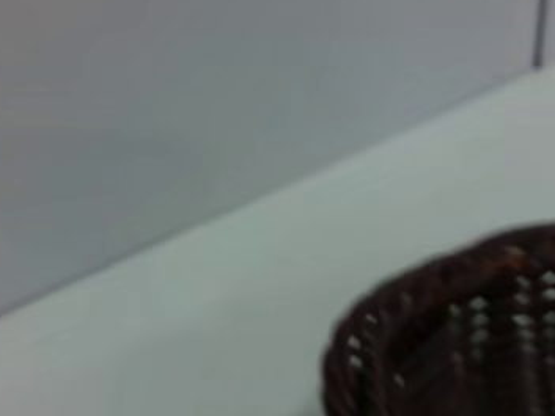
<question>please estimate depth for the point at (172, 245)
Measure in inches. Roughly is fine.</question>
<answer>Maybe 24 inches.</answer>
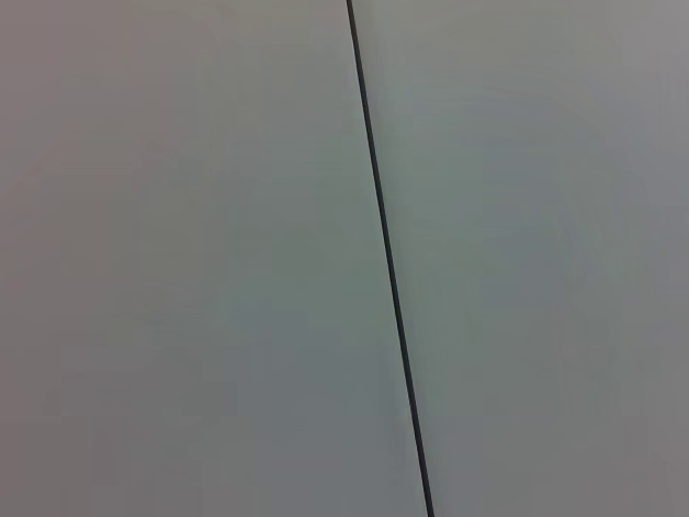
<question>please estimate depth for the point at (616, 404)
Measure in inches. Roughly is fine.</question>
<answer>Maybe 17 inches.</answer>
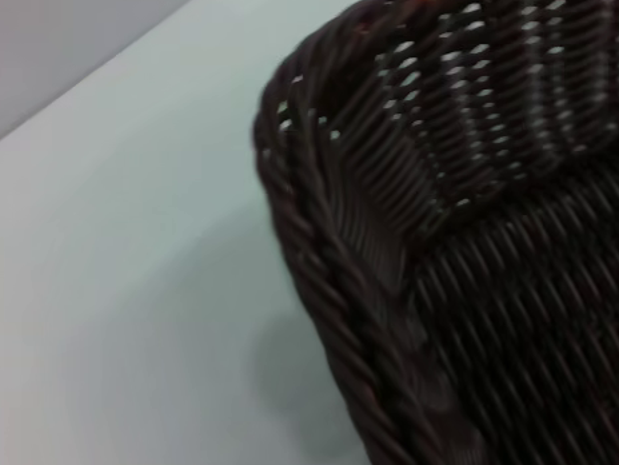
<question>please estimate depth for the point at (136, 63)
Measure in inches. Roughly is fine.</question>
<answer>Maybe 21 inches.</answer>
